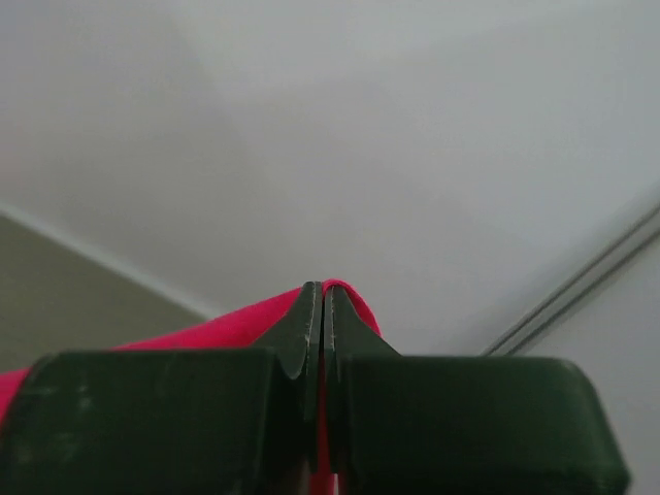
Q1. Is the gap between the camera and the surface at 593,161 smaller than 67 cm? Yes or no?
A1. yes

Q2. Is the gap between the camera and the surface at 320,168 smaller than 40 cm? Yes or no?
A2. no

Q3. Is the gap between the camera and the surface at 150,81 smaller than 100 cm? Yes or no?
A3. yes

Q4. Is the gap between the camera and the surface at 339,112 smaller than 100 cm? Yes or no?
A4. yes

